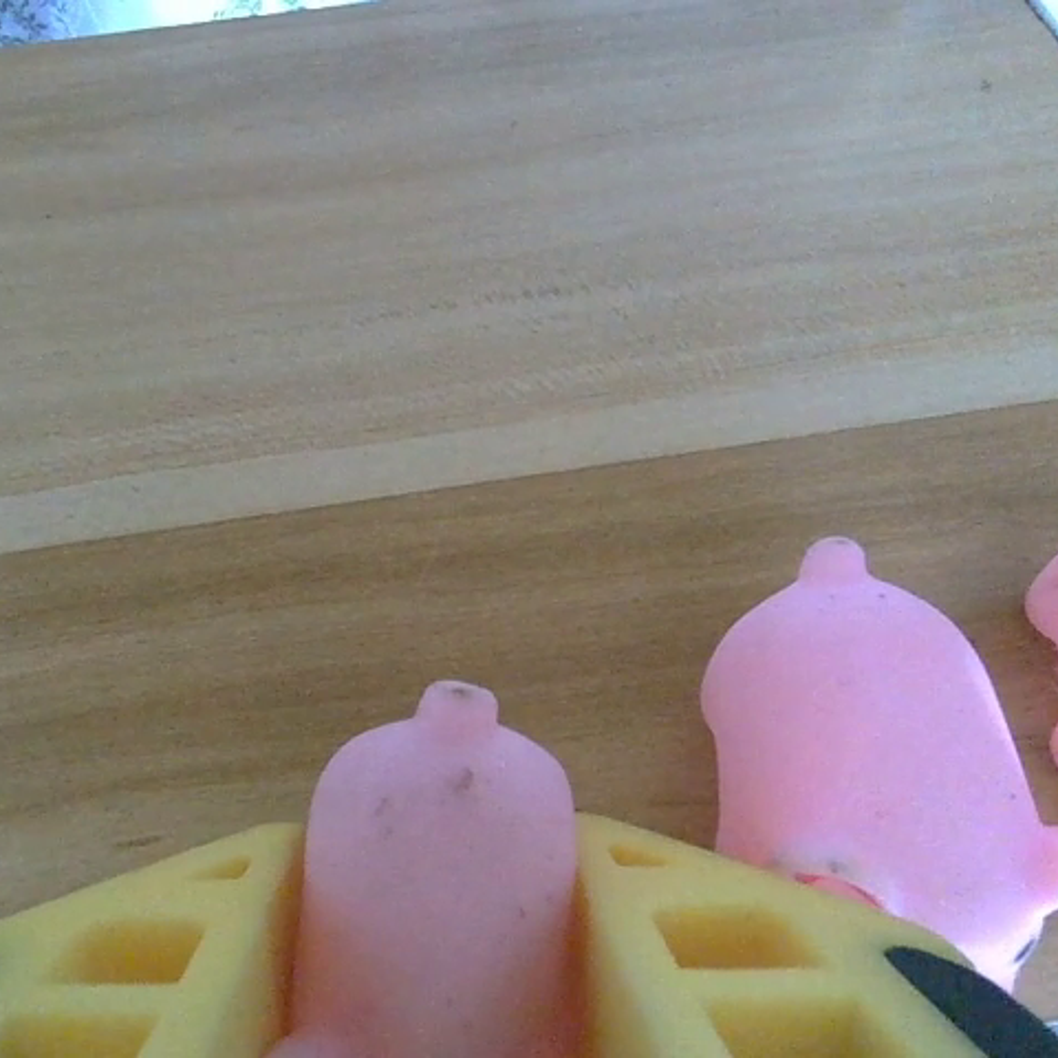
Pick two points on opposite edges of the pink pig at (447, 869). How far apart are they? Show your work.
True size: about 2.4 cm
Opposite edges: (303, 869), (576, 869)
Size in the image = 576 - 303 = 273 px
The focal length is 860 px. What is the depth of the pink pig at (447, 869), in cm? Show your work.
Depth = focal length * true size / size in the image = 860 * 2.4 / 273 = 7.6 cm
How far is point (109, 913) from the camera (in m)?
0.071
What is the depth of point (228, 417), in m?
0.134
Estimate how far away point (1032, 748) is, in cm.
10.7
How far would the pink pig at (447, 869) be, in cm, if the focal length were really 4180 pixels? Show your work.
Depth = focal length * true size / size in the image = 4180 * 2.4 / 273 = 36.7 cm
